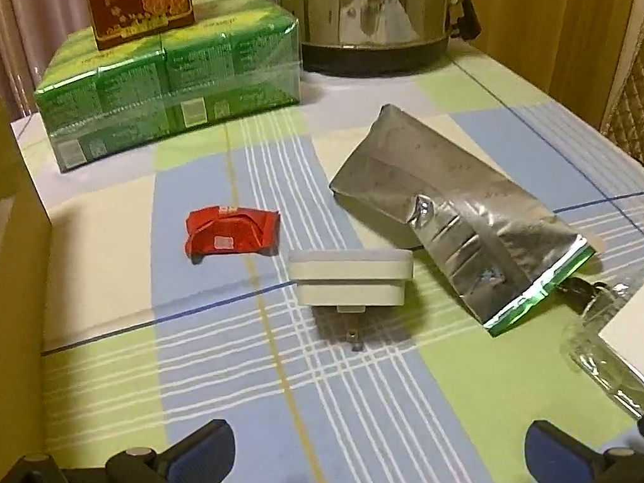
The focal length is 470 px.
Would the gripper, opening to 0.06 metres, be too small for the red packet? Reply YES or NO.
NO
In the frame, which way do you look from the white plug adapter to find the green shrink-wrapped pack: down or up?
up
In the displayed image, does the green shrink-wrapped pack lie down or up relative to the red packet?
up
Keeping the green shrink-wrapped pack where it is, which way must the white plug adapter be moved to reach it, right or left?
left
